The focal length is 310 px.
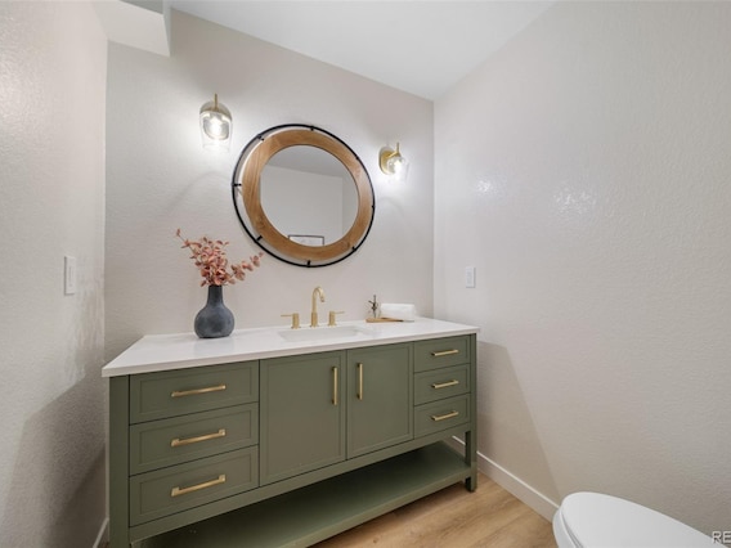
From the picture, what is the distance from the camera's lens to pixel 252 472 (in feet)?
3.84

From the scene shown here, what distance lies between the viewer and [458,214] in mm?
2030

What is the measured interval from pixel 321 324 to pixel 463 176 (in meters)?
1.32

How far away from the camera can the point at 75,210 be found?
3.96 ft

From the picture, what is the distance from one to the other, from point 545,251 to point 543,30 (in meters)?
1.12

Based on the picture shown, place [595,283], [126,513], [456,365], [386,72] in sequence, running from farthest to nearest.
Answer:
1. [386,72]
2. [456,365]
3. [595,283]
4. [126,513]

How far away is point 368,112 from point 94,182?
152 centimetres

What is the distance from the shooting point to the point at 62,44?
3.63ft

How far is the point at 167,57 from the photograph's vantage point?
5.20ft

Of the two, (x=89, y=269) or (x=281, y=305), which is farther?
(x=281, y=305)

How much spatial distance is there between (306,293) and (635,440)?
5.42ft

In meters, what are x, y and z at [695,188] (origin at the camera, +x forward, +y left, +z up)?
(0.98, -1.13, 0.29)

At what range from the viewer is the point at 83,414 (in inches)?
51.5

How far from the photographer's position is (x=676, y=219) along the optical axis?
103 cm

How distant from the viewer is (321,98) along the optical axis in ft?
6.27

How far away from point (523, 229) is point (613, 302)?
555 mm

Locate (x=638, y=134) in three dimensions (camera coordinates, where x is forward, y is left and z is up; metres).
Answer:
(1.13, -1.07, 0.54)

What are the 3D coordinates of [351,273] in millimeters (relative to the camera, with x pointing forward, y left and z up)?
(1982, 76, 3)

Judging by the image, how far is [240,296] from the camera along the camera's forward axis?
1680 millimetres

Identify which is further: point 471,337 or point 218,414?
point 471,337

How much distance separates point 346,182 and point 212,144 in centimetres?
74

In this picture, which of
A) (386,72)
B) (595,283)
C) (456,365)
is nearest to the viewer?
(595,283)

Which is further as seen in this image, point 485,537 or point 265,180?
point 265,180
